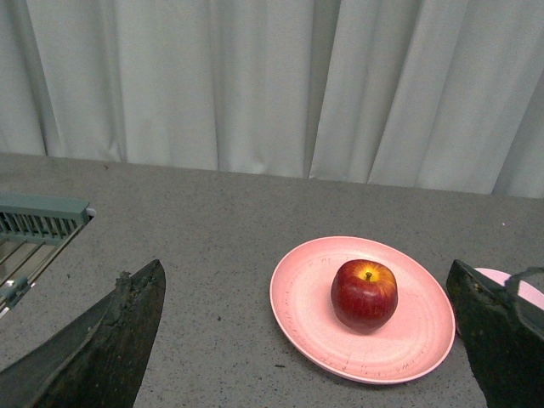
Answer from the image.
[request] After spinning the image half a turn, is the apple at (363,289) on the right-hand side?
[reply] no
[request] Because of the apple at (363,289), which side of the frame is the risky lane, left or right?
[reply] right
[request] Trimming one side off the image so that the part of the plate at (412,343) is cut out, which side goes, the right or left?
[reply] right
